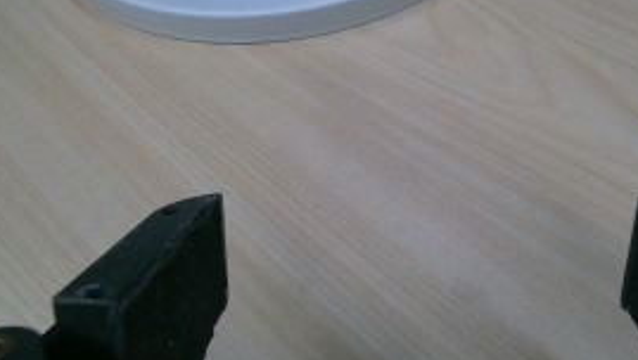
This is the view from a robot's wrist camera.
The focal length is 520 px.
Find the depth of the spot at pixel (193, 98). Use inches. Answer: 7.1in.
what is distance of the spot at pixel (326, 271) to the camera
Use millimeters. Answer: 139mm.
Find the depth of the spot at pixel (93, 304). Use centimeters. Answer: 6.3cm.
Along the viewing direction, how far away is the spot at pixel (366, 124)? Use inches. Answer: 6.5in.
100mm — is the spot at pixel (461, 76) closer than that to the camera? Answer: No.
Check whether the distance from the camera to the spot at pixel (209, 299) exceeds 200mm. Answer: No.
